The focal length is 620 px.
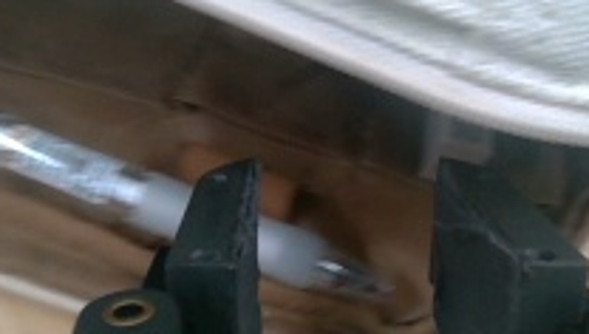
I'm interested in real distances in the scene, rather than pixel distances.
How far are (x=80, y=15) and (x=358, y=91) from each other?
73 mm

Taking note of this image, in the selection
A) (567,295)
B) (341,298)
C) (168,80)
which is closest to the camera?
(567,295)

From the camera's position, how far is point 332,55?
8.1 centimetres

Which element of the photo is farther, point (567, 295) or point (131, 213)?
point (131, 213)

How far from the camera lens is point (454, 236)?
90mm

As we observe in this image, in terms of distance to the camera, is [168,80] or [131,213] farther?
[168,80]

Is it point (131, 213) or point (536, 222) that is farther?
point (131, 213)

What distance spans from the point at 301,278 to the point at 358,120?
0.044 m

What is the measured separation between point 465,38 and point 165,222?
0.075 meters

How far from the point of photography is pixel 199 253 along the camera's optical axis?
73 millimetres

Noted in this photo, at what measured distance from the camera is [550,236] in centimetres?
7.6

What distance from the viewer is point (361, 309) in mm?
128

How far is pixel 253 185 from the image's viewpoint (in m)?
0.093

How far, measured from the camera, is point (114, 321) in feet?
0.221

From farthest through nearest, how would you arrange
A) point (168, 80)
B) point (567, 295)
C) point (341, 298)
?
point (168, 80)
point (341, 298)
point (567, 295)

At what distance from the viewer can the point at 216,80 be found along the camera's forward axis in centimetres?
15.0

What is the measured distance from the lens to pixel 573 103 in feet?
0.250

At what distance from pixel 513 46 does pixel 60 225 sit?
0.336 feet

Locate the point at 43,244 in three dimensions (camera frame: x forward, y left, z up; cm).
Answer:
(13.4, 5.5, -1.7)

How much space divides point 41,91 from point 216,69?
0.139 ft

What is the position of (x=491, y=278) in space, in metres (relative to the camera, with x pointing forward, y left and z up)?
(0.078, -0.025, -0.014)

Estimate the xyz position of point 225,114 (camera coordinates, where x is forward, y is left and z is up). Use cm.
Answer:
(14.6, 1.6, 1.2)

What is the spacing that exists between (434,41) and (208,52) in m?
0.085
